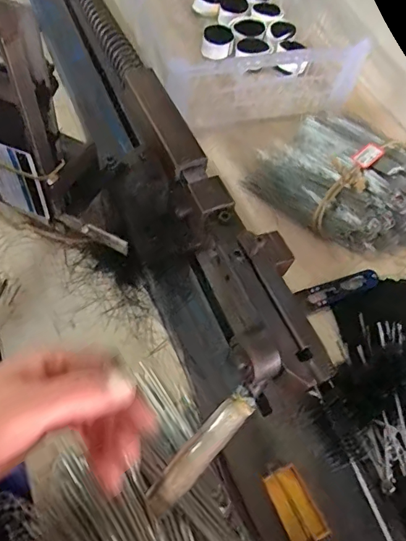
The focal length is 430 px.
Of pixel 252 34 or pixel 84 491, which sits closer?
pixel 84 491

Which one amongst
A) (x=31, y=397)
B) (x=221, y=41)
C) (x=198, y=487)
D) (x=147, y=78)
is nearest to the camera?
(x=31, y=397)

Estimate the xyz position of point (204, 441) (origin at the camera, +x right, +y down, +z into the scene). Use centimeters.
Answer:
(0.1, 10.8, 28.2)

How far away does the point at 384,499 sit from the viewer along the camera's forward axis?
1.288ft

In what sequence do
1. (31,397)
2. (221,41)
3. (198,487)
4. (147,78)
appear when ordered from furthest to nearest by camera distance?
(221,41)
(147,78)
(198,487)
(31,397)

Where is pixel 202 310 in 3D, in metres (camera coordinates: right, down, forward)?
(-0.001, 0.039, 0.424)

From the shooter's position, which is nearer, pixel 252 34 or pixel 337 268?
pixel 337 268

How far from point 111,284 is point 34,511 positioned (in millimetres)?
218

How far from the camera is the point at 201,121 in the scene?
0.586 metres

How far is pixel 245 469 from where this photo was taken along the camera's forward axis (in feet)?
1.206

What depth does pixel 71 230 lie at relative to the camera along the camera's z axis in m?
0.441

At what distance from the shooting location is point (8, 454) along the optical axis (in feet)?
0.770

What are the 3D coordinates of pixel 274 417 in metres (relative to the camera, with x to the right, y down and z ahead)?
(0.061, 0.126, 0.386)

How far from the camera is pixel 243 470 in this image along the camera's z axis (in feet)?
1.204

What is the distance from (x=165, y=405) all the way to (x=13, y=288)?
0.207 metres

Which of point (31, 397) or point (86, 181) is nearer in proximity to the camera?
point (31, 397)

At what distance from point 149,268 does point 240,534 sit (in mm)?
243

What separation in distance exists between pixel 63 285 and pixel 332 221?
0.313m

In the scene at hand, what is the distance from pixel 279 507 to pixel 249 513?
0.026 meters

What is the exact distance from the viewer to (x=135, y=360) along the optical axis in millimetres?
436

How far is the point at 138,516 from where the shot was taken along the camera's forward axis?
0.338 meters

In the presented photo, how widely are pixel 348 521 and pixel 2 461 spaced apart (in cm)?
26.7

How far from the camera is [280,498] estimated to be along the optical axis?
34.5 cm
